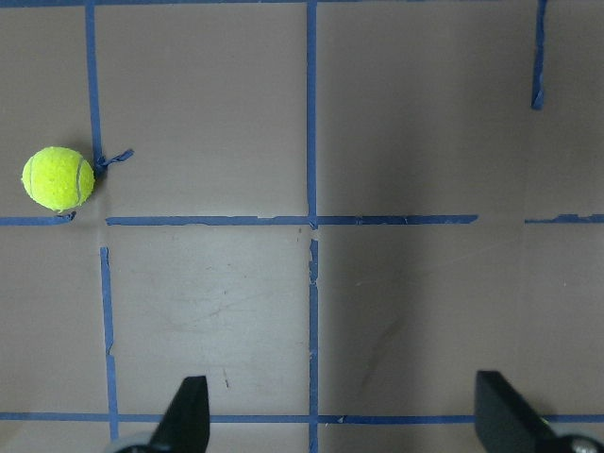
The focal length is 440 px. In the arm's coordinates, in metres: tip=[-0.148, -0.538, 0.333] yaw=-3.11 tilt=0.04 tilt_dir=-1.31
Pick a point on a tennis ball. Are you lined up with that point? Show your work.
Tennis ball: pixel (58, 178)
Going straight down, the gripper lands at: (320, 257)
Error right in the picture ~ -0.263 m
Error up in the picture ~ 0.092 m
Picture right, in the arm's axes = (cos(yaw), sin(yaw)) = (cos(-3.11), sin(-3.11)) = (-1.000, -0.032)
Picture up, in the arm's axes = (-sin(yaw), cos(yaw)) = (0.032, -1.000)
Move = error right * picture right + error up * picture up = -0.263 * (-1.000, -0.032) + 0.092 * (0.032, -1.000) = (0.266, -0.084) m
Target = tip + move = (-0.148, -0.538) + (0.266, -0.084) = (0.118, -0.622) m
Distance to move = sqrt(0.266**2 + (-0.084)**2) = 0.279 m
Lined up (within 0.02 m)? 0.279 >= 0.02, so no
